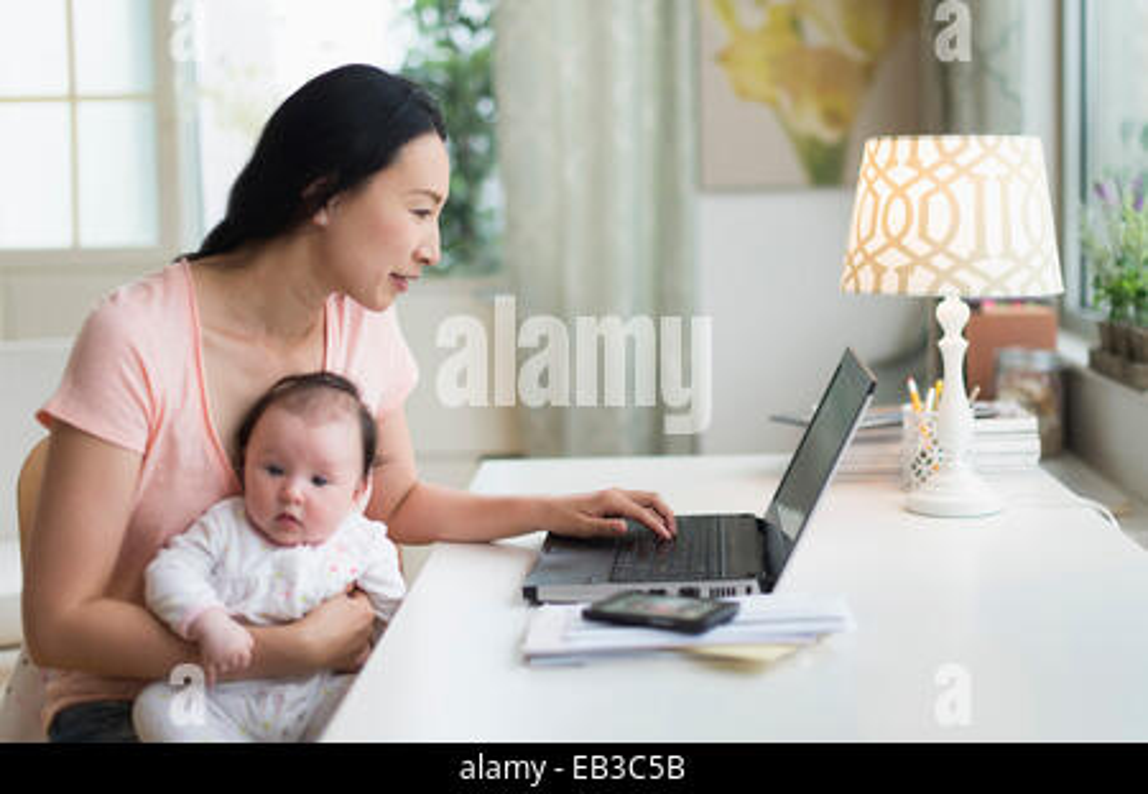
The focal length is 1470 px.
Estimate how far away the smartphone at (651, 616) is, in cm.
134.6
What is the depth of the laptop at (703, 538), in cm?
161.8
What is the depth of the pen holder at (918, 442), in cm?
197.7
